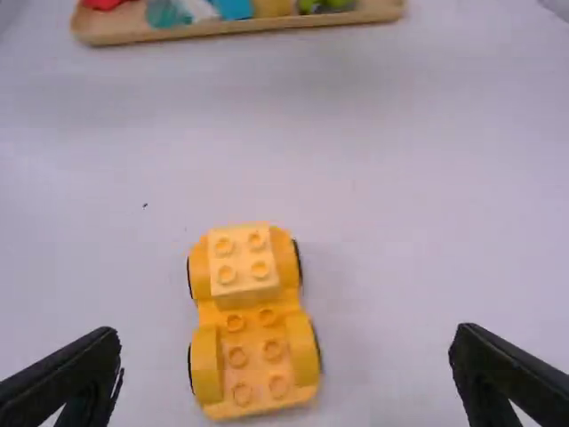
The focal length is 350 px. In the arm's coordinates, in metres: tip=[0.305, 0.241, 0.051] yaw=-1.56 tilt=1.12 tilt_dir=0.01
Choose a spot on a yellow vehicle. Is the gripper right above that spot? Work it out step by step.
Yellow vehicle: at (253, 348)
Going straight down, the gripper lands at: (287, 400)
Gap right in the image ≈ -0.016 m
Gap up in the image ≈ 0.022 m
Image right, in the arm's axes = (cos(yaw), sin(yaw)) = (cos(-1.56), sin(-1.56)) = (0.011, -1.000)
Image up, in the arm's axes = (-sin(yaw), cos(yaw)) = (1.000, 0.011)
Move = gap right * image right + gap up * image up = -0.016 * (0.011, -1.000) + 0.022 * (1.000, 0.011) = (0.022, 0.016) m
Target = tip + move = (0.305, 0.241) + (0.022, 0.016) = (0.327, 0.257) m
Distance to move = sqrt(0.022^2 + 0.016^2) = 0.027 m
Lined up (within 0.02 m)? 0.027 >= 0.02, so no
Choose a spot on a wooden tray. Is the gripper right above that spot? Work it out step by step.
Wooden tray: at (223, 29)
Going straight down, the gripper lands at: (287, 400)
Gap right in the image ≈ -0.068 m
Gap up in the image ≈ 0.360 m
Image right, in the arm's axes = (cos(yaw), sin(yaw)) = (cos(-1.56), sin(-1.56)) = (0.011, -1.000)
Image up, in the arm's axes = (-sin(yaw), cos(yaw)) = (1.000, 0.011)
Move = gap right * image right + gap up * image up = -0.068 * (0.011, -1.000) + 0.360 * (1.000, 0.011) = (0.359, 0.072) m
Target = tip + move = (0.305, 0.241) + (0.359, 0.072) = (0.664, 0.313) m
Distance to move = sqrt(0.359^2 + 0.072^2) = 0.366 m
Lined up (within 0.02 m)? 0.366 >= 0.02, so no
